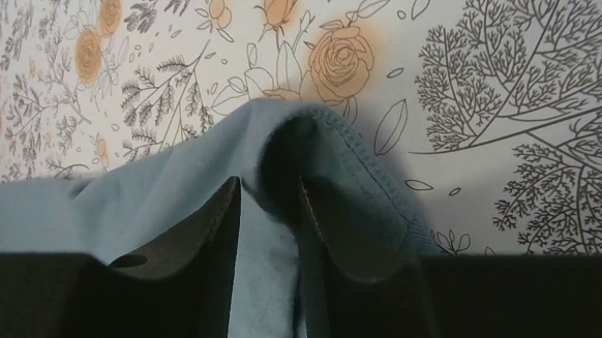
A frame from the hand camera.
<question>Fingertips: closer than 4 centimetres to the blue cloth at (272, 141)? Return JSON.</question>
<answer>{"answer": true}</answer>
